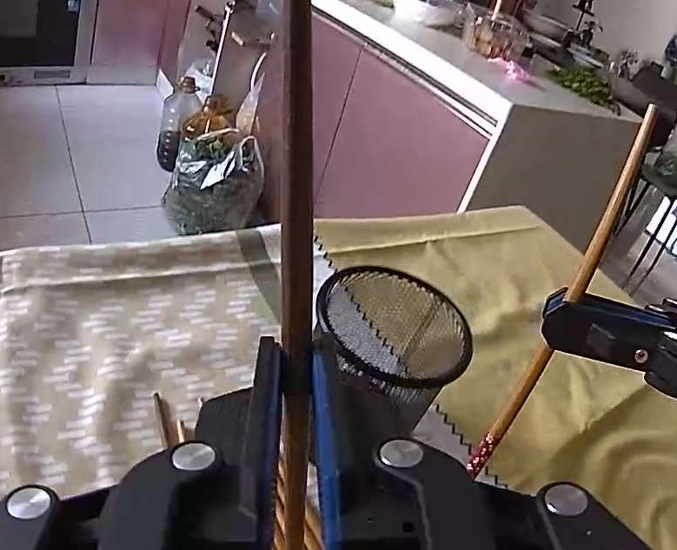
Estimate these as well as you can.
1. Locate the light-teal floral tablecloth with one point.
not in this picture
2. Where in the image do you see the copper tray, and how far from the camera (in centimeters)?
copper tray not visible
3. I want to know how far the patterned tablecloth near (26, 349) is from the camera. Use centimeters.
29
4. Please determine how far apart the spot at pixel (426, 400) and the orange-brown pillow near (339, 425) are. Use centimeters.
no orange-brown pillow in view
